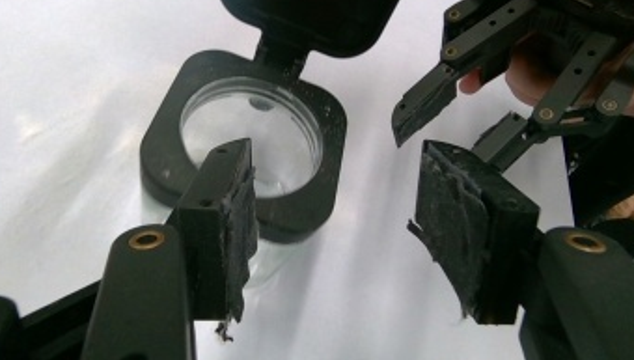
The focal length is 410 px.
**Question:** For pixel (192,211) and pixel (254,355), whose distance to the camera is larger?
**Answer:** Pixel (254,355)

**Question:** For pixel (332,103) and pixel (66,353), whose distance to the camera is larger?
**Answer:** Pixel (332,103)

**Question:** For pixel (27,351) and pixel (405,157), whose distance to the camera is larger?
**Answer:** Pixel (405,157)

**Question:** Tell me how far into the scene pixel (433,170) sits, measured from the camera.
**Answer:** 103 millimetres

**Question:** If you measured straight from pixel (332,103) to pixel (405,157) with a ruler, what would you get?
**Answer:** 129 millimetres

